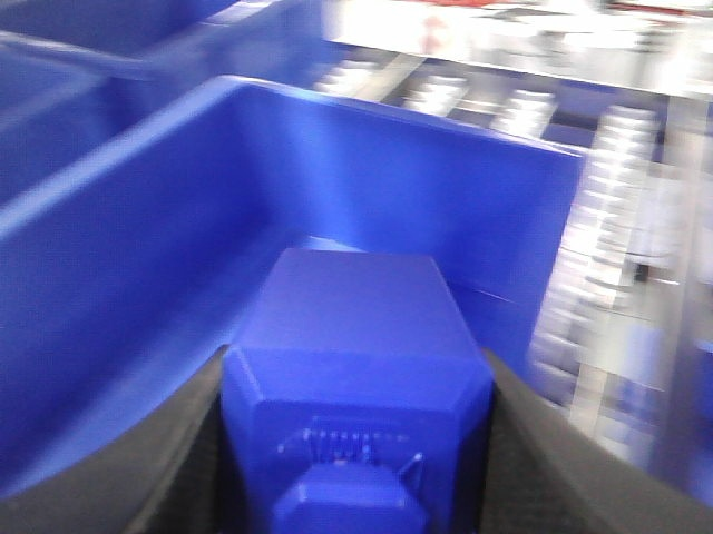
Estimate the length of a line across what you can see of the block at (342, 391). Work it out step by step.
Physical size ≈ 4.8 cm
Endpoints: (222, 391), (492, 391)
Size in pixels = 492 - 222 = 270 px
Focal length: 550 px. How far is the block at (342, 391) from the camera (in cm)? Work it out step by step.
Distance from the camera = focal length × physical size / size in pixels = 550 × 4.8 / 270 = 9.8 cm
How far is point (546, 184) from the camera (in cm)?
44.5
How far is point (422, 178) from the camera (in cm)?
50.0
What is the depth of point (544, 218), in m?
0.46
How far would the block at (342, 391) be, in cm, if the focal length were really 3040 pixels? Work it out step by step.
Distance from the camera = focal length × physical size / size in pixels = 3040 × 4.8 / 270 = 54.0 cm
